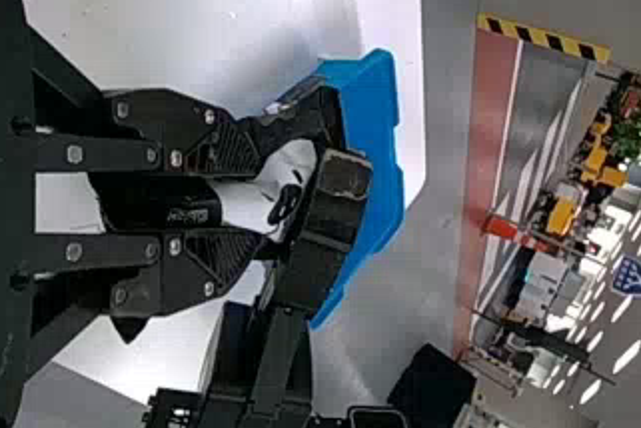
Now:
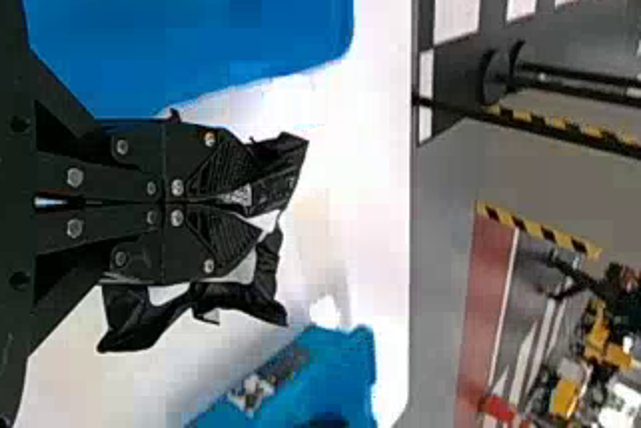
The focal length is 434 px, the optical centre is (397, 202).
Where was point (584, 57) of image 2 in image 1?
out of view
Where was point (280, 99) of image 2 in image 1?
out of view
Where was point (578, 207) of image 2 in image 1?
[588, 6]
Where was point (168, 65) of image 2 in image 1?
out of view
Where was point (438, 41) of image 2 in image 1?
out of view
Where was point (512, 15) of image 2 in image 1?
out of view
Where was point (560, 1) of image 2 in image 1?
out of view
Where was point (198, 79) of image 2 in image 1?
out of view
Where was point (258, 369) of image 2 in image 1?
[278, 95]
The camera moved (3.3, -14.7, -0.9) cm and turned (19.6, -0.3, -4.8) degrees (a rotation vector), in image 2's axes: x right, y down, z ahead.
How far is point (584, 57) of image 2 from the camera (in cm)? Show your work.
Match in image 1: out of view, so can't triangulate
Estimated depth ≈ 373.6 cm
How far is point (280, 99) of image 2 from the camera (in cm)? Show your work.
Match in image 1: out of view, so can't triangulate
Estimated depth ≈ 38.9 cm
